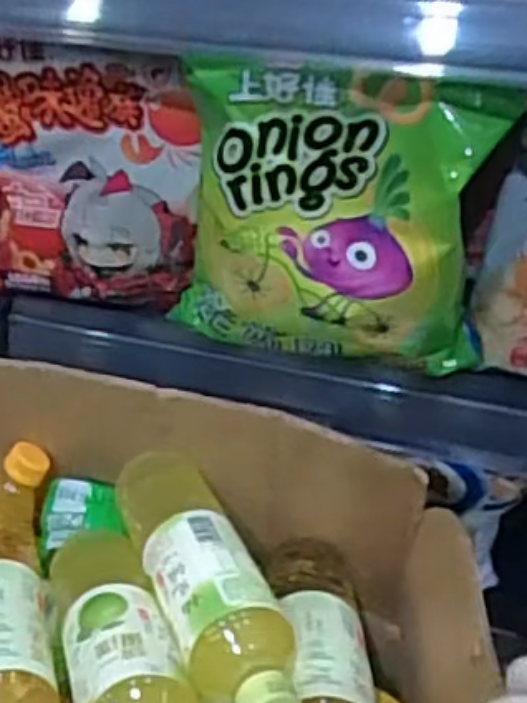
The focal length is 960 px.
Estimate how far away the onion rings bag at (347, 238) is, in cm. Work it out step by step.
Edge pixels: (186, 71), (520, 119)
True span ≈ 18.4 cm
Span in pixels = √((520 - 186)² + (119 - 71)²) = 337 px
Distance = focal length · true span / span in pixels = 960 · 18.4 / 337 = 52.4 cm
